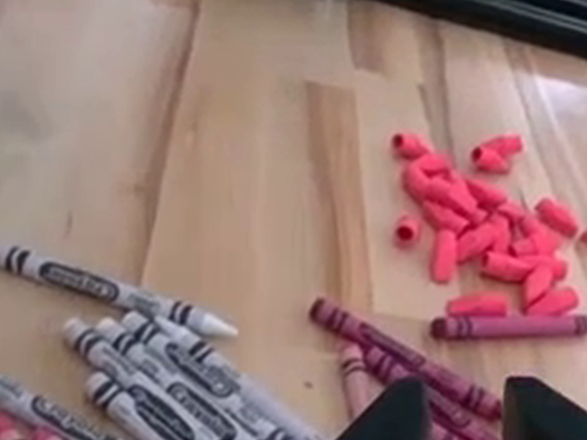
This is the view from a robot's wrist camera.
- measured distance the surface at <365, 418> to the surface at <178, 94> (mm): 352
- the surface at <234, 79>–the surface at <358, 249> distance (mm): 136
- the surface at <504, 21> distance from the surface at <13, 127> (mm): 369
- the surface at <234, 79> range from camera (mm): 450
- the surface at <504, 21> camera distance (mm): 596
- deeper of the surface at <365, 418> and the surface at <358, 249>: surface at <358, 249>
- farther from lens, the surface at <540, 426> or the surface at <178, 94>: surface at <178, 94>
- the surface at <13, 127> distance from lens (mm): 373
